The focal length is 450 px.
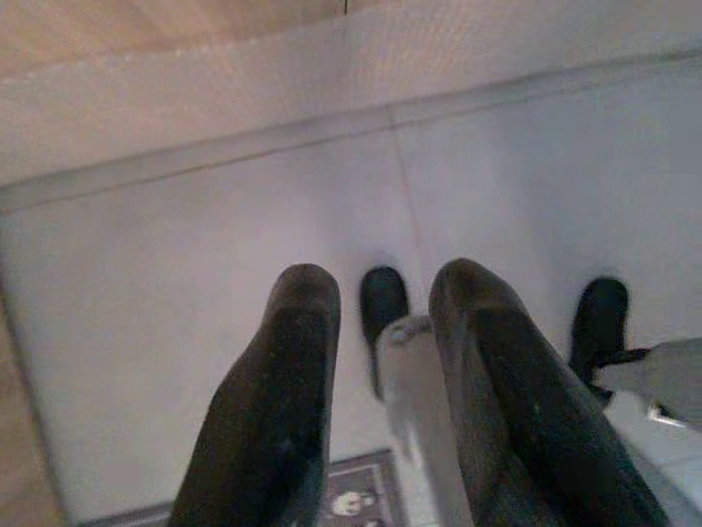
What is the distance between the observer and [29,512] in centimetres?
57.8

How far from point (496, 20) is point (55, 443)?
0.76 meters

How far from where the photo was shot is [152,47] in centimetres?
32.6

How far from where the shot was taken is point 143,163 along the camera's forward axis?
600 mm

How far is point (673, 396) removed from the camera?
440 mm

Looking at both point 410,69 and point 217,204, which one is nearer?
point 410,69

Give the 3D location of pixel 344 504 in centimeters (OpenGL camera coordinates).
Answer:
(-1.0, -35.5, -65.4)

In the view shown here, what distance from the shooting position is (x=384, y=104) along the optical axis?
1.987 feet

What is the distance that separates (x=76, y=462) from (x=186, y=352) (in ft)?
0.73

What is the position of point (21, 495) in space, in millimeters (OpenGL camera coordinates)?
(-419, -295, -569)

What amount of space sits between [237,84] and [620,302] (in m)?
0.57

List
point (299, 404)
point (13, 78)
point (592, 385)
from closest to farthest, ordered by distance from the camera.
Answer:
point (299, 404) < point (13, 78) < point (592, 385)

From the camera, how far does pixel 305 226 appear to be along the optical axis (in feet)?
2.02

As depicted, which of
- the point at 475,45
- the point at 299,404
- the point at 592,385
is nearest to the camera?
the point at 299,404

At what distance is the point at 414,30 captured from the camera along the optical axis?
1.242 ft

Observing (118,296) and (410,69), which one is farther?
(118,296)

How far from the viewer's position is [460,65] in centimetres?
48.5

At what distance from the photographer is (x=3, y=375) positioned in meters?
0.57

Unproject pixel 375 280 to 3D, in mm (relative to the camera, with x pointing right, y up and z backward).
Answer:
(33, -23, -594)

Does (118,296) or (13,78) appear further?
(118,296)

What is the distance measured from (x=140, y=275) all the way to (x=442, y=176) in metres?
0.44

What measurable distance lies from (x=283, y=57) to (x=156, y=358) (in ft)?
1.48

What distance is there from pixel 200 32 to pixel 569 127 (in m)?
0.52
